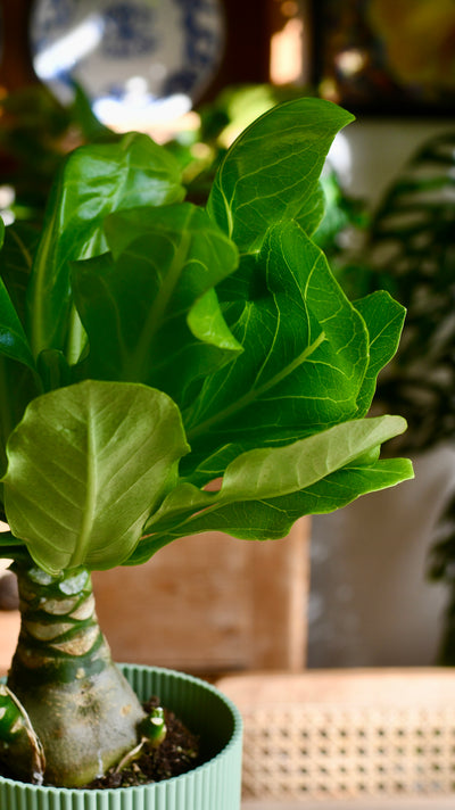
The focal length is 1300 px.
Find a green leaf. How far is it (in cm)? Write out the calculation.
Location: (281, 485)
Edges: (131, 560), (404, 428)
Span in the image = sqrt((404 - 131)^2 + (560 - 428)^2) = 303 px
Physical span: about 17.0 cm
Distance = focal length * physical span / span in the image = 1300 * 17.0 / 303 = 72.9 cm
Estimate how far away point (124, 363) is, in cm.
71.1
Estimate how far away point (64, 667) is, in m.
0.760
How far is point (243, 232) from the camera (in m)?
0.739
